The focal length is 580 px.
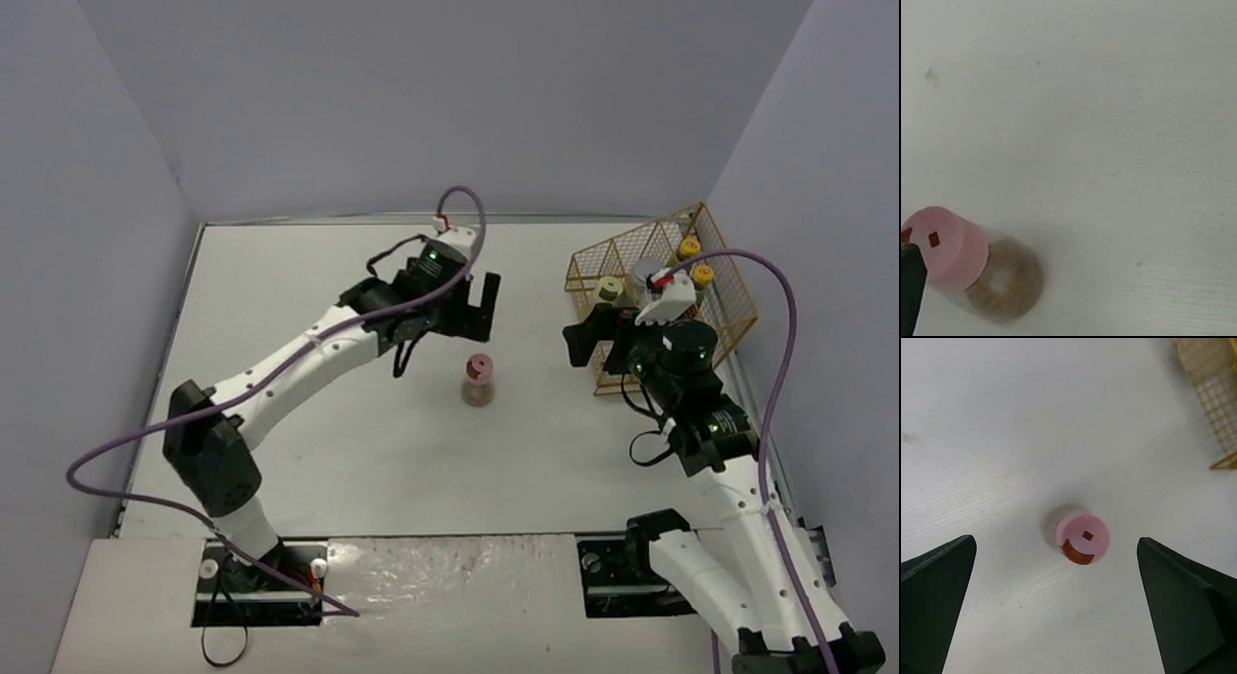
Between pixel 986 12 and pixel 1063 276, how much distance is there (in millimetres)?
271

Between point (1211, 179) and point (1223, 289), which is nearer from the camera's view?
point (1223, 289)

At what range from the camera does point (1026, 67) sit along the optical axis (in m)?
0.505

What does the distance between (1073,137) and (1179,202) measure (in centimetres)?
10.4

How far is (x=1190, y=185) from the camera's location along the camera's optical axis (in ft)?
1.351

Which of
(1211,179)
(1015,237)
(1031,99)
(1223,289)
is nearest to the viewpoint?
(1223,289)

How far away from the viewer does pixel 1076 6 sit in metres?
0.513

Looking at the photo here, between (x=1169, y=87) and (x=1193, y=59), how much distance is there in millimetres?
31

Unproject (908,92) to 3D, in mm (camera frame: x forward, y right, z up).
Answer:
(539, -148, 70)

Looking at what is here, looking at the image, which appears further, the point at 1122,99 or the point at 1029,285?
the point at 1122,99

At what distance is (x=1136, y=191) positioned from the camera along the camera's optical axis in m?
0.424

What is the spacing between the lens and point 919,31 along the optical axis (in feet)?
1.859

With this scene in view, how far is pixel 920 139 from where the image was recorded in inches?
20.19

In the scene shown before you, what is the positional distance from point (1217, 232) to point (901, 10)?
391 mm

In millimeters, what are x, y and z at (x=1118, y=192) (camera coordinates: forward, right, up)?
(428, 37, -19)

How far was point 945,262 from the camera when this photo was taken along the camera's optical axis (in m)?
0.338

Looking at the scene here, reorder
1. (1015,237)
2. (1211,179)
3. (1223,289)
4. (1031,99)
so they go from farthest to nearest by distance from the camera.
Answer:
(1031,99), (1015,237), (1211,179), (1223,289)

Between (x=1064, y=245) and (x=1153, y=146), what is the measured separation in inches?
3.94

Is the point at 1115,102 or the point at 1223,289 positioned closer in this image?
the point at 1223,289

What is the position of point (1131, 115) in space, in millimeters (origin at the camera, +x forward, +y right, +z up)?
(450, 49, 41)

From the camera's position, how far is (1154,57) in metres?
0.465

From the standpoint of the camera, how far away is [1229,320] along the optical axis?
1.203ft

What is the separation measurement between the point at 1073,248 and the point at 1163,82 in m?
0.149
